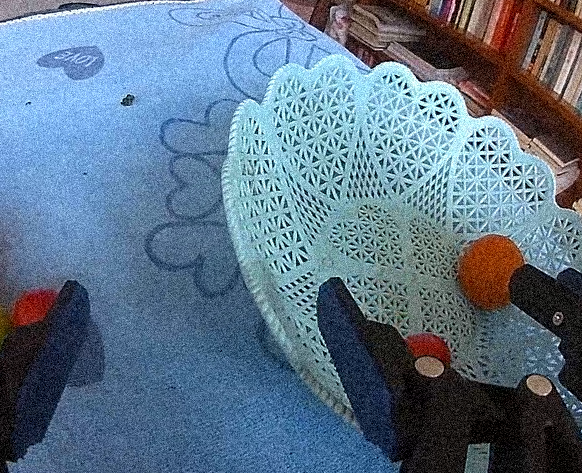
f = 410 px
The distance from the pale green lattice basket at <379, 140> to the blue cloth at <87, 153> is 181mm.
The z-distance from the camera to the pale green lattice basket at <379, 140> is 236mm.
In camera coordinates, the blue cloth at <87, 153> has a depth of 229mm.
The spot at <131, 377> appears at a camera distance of 153mm.
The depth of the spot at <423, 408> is 74mm.
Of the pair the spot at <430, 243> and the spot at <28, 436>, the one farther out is the spot at <430, 243>.
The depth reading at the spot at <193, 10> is 424mm.
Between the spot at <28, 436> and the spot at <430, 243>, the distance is 215mm.
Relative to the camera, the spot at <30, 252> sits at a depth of 175mm.
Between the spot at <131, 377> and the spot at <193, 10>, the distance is 428mm.
